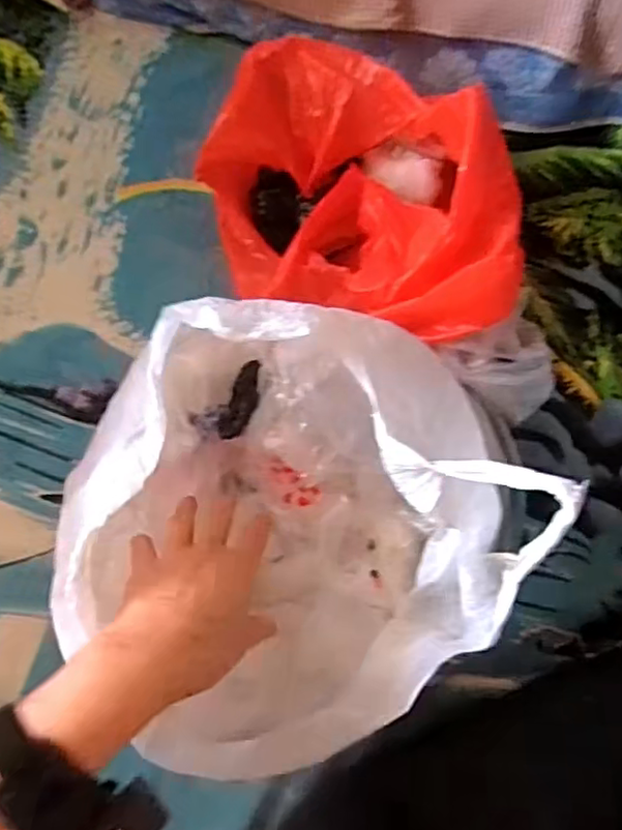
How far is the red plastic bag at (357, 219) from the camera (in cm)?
60.9
